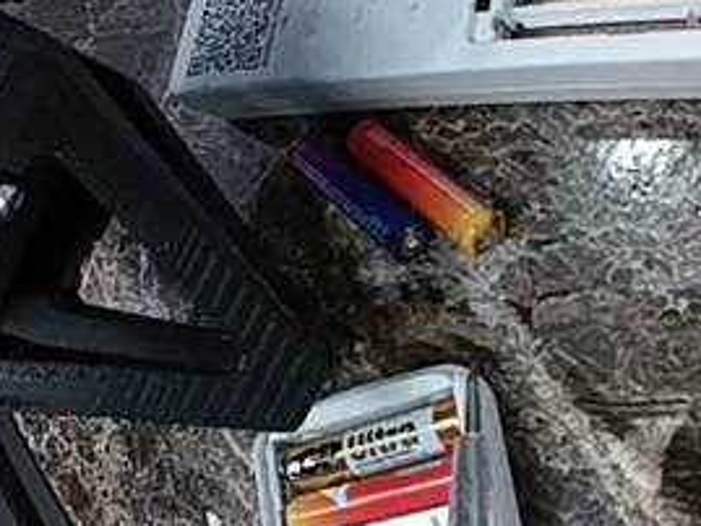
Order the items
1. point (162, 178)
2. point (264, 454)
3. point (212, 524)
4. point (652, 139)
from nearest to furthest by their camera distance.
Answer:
1. point (162, 178)
2. point (652, 139)
3. point (264, 454)
4. point (212, 524)

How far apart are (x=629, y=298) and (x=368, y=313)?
60mm

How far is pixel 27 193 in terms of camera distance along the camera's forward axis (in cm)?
14.2

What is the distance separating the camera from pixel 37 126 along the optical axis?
13.7cm

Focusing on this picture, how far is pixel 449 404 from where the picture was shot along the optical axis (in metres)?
0.167

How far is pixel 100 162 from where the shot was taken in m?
0.140

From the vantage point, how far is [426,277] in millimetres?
192

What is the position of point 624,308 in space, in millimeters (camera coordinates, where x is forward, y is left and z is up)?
(165, -52, -9)

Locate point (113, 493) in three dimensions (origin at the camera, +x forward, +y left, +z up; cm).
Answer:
(23.3, 6.6, -6.2)

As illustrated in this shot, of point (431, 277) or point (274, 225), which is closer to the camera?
point (431, 277)

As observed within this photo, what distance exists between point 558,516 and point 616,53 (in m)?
0.088

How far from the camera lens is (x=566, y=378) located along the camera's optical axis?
168 millimetres

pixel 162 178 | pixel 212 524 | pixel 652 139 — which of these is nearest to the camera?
pixel 162 178

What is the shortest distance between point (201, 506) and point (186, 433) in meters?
0.019

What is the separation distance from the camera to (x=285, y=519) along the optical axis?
0.591 ft

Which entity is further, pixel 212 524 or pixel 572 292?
pixel 212 524

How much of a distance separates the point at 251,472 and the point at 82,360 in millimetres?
71

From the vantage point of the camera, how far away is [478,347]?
18.1 centimetres

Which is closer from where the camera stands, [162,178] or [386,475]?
[162,178]

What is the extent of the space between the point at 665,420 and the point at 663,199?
0.043 m

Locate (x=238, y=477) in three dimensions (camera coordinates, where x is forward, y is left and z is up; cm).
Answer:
(20.9, 2.7, -5.1)

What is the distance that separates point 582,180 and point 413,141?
0.143ft

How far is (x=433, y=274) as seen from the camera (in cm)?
19.1
